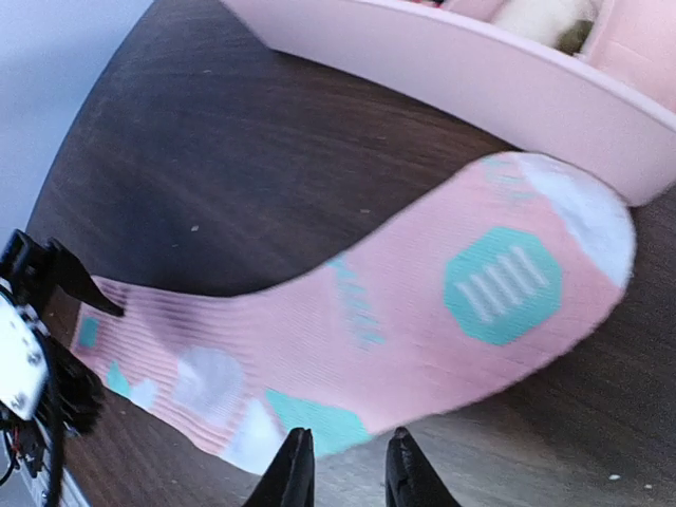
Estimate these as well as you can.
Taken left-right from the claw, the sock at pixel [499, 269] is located 0.069 m to the right.
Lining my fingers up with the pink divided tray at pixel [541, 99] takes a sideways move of 0.074 m to the right.
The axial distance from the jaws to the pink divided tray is 0.065 m.
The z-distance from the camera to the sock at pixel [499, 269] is 0.153 m.
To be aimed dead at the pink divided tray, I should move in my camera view up.
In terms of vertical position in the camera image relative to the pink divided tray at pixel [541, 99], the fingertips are further down.
